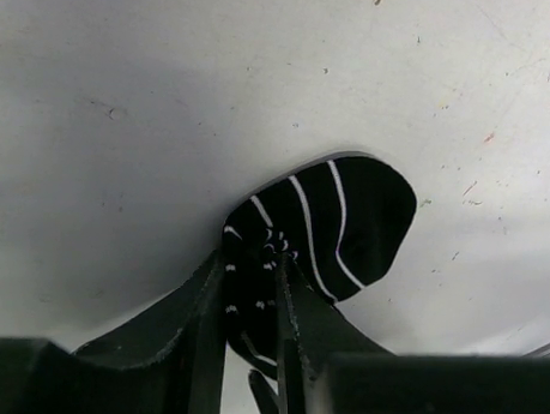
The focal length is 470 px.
* **lens-to-spot at <374, 403> distance:** 3.2 cm
* **lens-to-spot at <229, 197> distance:** 13.8 cm
* **lens-to-spot at <375, 11> distance:** 12.7 cm
* **lens-to-spot at <442, 197> distance:** 20.9 cm
* **lens-to-spot at <439, 367> distance:** 3.4 cm
